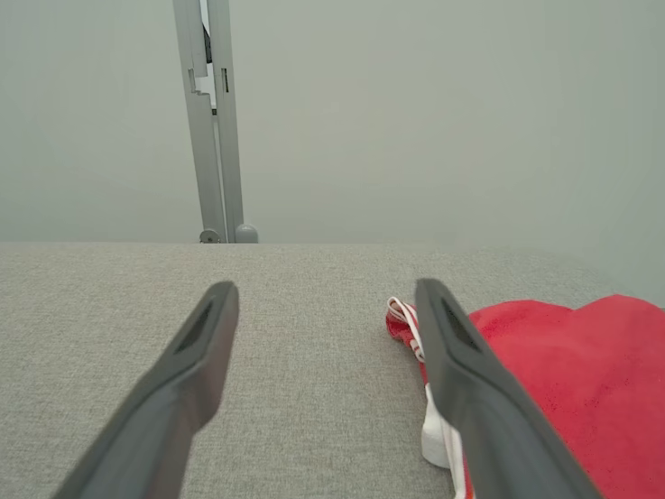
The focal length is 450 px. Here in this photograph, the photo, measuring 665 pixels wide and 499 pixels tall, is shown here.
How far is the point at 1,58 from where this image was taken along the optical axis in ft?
2.12

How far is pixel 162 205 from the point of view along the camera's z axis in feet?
2.53

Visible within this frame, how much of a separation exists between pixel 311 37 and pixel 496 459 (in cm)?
70.0

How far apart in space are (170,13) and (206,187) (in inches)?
10.53

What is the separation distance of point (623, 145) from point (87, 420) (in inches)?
33.79

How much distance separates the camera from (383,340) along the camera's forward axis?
1.058ft

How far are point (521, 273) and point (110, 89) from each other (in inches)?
25.26

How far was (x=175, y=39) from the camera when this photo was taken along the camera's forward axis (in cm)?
65.5

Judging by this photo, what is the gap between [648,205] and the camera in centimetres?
81.6

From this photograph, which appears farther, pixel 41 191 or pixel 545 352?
pixel 41 191

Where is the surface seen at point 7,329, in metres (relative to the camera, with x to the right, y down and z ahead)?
(-0.236, 0.058, 0.308)

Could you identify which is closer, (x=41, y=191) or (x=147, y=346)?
(x=147, y=346)

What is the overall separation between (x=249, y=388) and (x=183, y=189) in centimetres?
56.3

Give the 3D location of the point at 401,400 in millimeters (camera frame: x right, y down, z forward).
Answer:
(42, 92, 273)

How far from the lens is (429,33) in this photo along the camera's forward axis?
2.222 ft

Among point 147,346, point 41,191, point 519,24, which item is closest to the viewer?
point 147,346

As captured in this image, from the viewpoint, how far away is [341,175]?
2.525ft

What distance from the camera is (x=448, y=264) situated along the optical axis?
44.3 centimetres

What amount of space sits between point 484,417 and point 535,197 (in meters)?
0.81

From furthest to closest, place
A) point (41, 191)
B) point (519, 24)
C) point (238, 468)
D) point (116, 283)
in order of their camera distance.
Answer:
point (41, 191)
point (519, 24)
point (116, 283)
point (238, 468)

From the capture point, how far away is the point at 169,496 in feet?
0.21

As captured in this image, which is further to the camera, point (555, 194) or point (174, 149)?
point (555, 194)

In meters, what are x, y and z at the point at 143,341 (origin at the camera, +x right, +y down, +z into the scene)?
(-0.132, 0.064, 0.303)
